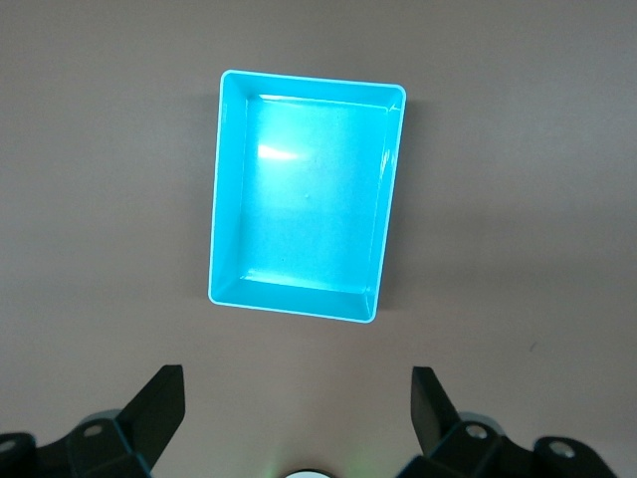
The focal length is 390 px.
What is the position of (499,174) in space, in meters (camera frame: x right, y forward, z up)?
(0.274, 0.592, 0.106)

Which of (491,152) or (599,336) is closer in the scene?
(491,152)

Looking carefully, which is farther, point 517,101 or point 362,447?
point 362,447

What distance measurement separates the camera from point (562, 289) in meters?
0.618

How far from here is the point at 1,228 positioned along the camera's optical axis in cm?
66.3

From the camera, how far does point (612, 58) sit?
0.553 meters

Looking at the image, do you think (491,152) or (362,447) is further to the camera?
(362,447)

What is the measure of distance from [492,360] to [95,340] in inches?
27.49

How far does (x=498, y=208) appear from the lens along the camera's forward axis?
23.68 inches

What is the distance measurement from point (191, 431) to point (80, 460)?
0.708 m

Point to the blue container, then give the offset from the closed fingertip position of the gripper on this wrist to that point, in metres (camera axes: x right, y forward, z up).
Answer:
(299, 199), offset (-0.026, 0.456, 0.132)

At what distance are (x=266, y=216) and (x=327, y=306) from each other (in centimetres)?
17.6

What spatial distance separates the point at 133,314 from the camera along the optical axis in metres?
0.676

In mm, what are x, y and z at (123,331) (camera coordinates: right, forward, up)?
(-352, 683, -157)

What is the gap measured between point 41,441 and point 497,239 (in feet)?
2.998

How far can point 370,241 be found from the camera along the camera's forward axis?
2.044 feet

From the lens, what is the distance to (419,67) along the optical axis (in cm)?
57.2

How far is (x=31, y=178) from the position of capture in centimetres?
64.3
